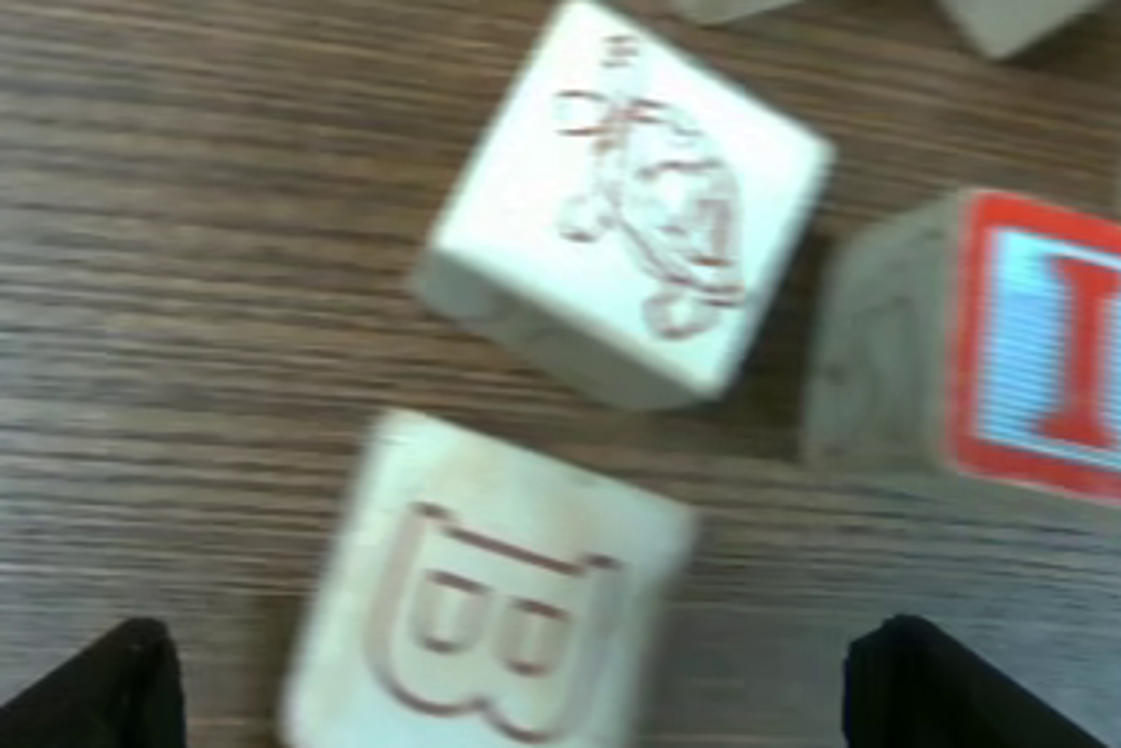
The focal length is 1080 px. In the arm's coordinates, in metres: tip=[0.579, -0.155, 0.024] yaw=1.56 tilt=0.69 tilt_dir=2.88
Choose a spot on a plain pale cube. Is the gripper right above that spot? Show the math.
Plain pale cube: at (507, 563)
Spot straight below the gripper: (524, 676)
Gap right in the picture ≈ -0.002 m
Gap up in the picture ≈ 0.010 m
Picture right, in the arm's axes = (cos(yaw), sin(yaw)) = (cos(1.56), sin(1.56)) = (0.011, 1.000)
Picture up, in the arm's axes = (-sin(yaw), cos(yaw)) = (-1.000, 0.011)
Move = gap right × picture right + gap up × picture up = -0.002 × (0.011, 1.000) + 0.010 × (-1.000, 0.011) = (-0.010, -0.002) m
Target = tip + move = (0.579, -0.155) + (-0.010, -0.002) = (0.569, -0.157) m
Length of the move = √((-0.010)² + (-0.002)²) = 0.010 m
Lined up (within 0.02 m)? 0.010 < 0.02, so yes
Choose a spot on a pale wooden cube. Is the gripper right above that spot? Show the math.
Pale wooden cube: at (617, 231)
Spot straight below the gripper: (524, 676)
Gap right in the picture ≈ 0.008 m
Gap up in the picture ≈ 0.041 m
Picture right, in the arm's axes = (cos(yaw), sin(yaw)) = (cos(1.56), sin(1.56)) = (0.011, 1.000)
Picture up, in the arm's axes = (-sin(yaw), cos(yaw)) = (-1.000, 0.011)
Move = gap right × picture right + gap up × picture up = 0.008 × (0.011, 1.000) + 0.041 × (-1.000, 0.011) = (-0.041, 0.008) m
Target = tip + move = (0.579, -0.155) + (-0.041, 0.008) = (0.538, -0.147) m
Length of the move = √((-0.041)² + 0.008²) = 0.042 m
Lined up (within 0.02 m)? 0.042 ≥ 0.02, so no
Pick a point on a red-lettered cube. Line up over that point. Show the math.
Red-lettered cube: at (1016, 314)
Spot straight below the gripper: (524, 676)
Gap right in the picture ≈ 0.050 m
Gap up in the picture ≈ 0.035 m
Picture right, in the arm's axes = (cos(yaw), sin(yaw)) = (cos(1.56), sin(1.56)) = (0.011, 1.000)
Picture up, in the arm's axes = (-sin(yaw), cos(yaw)) = (-1.000, 0.011)
Move = gap right × picture right + gap up × picture up = 0.050 × (0.011, 1.000) + 0.035 × (-1.000, 0.011) = (-0.034, 0.050) m
Target = tip + move = (0.579, -0.155) + (-0.034, 0.050) = (0.545, -0.105) m
Length of the move = √((-0.034)² + 0.050²) = 0.060 m
Already lined up (within 0.02 m)? 0.060 ≥ 0.02, so no
